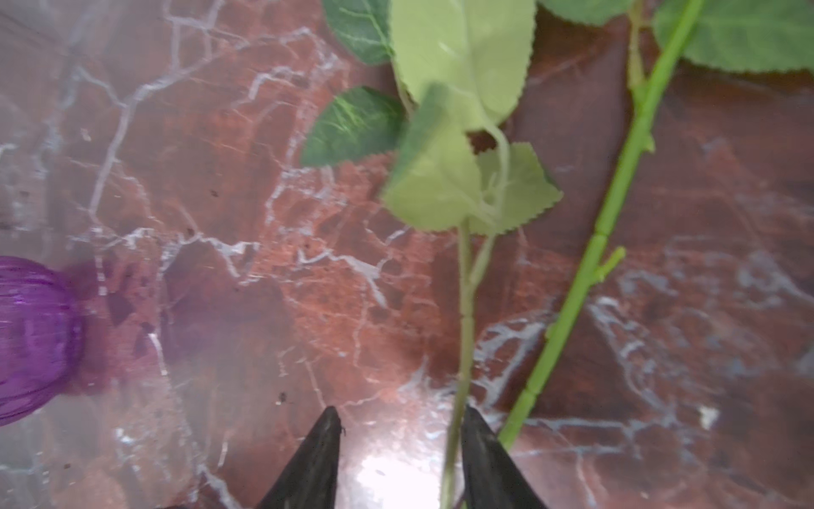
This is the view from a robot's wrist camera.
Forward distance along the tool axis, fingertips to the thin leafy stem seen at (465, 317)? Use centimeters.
~2.9 centimetres
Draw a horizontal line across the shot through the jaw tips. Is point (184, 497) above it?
no
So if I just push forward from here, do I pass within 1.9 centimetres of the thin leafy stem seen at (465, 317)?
no
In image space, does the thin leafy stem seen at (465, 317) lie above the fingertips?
yes
